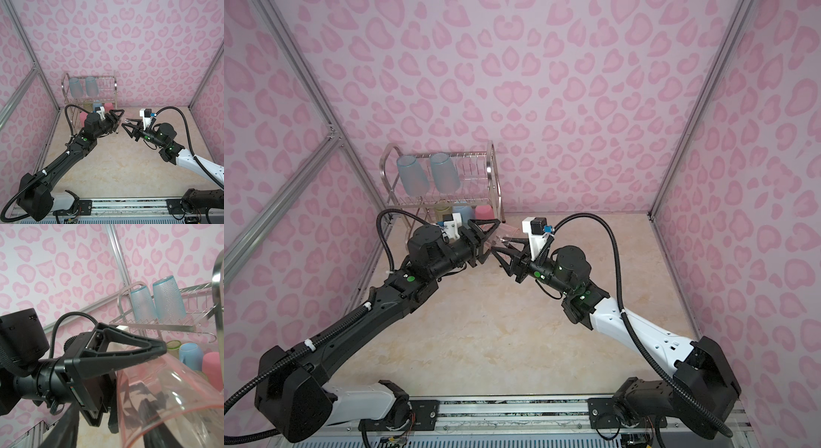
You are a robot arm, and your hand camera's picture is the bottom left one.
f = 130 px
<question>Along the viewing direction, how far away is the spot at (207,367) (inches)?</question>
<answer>14.3</answer>
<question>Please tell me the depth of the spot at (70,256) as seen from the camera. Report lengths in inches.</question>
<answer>24.0</answer>
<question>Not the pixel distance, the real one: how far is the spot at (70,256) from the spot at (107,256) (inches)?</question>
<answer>7.9</answer>
